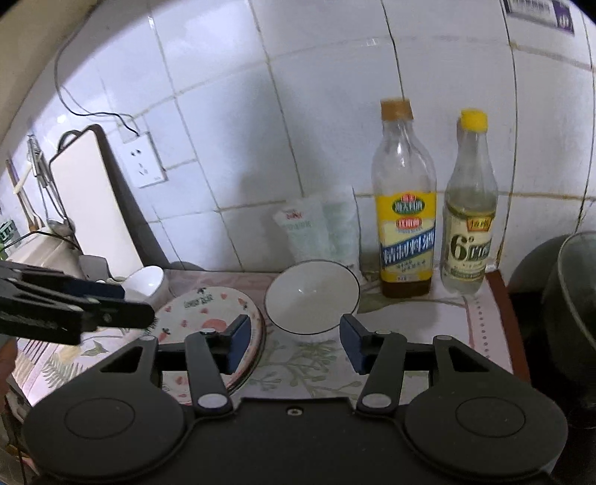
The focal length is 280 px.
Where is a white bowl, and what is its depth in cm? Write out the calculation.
Location: (307, 300)
Edges: (279, 327), (346, 267)
Size in the image = √((346 - 279)² + (327 - 267)²) = 90 px
Actual size ≈ 11.7 cm
Depth = focal length · actual size / size in the image = 280 · 11.7 / 90 = 36.4 cm
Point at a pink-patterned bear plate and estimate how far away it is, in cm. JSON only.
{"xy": [212, 307], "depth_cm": 40.9}
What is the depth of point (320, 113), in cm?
31.2
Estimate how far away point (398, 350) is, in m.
0.08
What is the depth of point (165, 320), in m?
0.39
